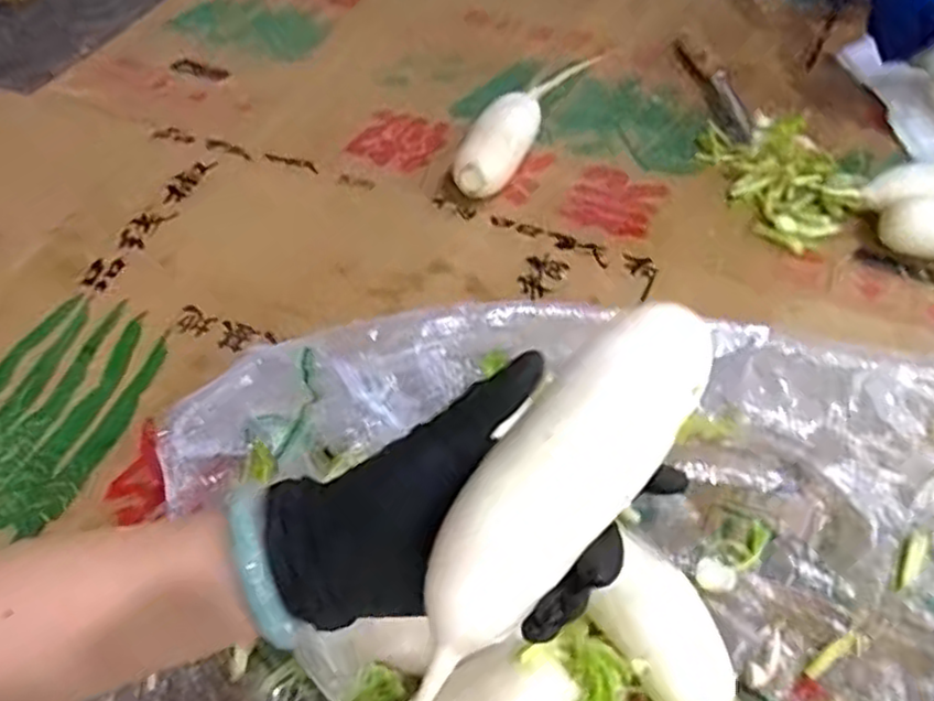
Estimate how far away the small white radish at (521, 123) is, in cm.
80.1
